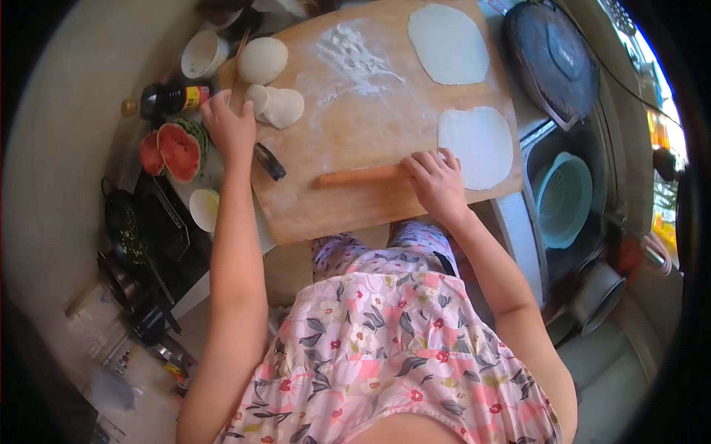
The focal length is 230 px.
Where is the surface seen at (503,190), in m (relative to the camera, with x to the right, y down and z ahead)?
(0.325, -0.062, 0.390)

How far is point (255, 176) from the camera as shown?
1.524 ft

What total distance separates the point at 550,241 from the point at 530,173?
28.3 cm

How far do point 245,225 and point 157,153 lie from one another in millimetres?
419

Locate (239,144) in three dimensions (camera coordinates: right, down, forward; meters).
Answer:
(-0.155, -0.110, 0.292)

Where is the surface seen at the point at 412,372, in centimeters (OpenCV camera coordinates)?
(6.2, 14.4, 17.4)

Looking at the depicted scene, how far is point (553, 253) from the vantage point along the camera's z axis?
0.574 metres

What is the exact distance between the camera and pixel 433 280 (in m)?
0.277

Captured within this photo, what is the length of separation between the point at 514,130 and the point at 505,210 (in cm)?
19.3

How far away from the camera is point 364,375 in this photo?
18.5cm

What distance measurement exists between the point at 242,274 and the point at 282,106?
0.985ft

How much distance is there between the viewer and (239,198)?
0.294 m

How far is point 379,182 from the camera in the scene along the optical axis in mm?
411

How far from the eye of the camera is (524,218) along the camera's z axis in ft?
1.441

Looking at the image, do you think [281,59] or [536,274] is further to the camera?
[536,274]

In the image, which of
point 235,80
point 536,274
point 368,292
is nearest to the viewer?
point 368,292

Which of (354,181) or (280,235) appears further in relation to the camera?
(280,235)

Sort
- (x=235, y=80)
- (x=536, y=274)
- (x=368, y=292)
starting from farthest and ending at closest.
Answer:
(x=536, y=274) → (x=235, y=80) → (x=368, y=292)

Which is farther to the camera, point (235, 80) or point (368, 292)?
point (235, 80)

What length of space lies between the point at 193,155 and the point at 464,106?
1.839 feet

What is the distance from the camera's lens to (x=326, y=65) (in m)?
0.345

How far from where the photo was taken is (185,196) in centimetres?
54.0

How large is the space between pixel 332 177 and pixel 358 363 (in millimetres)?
310
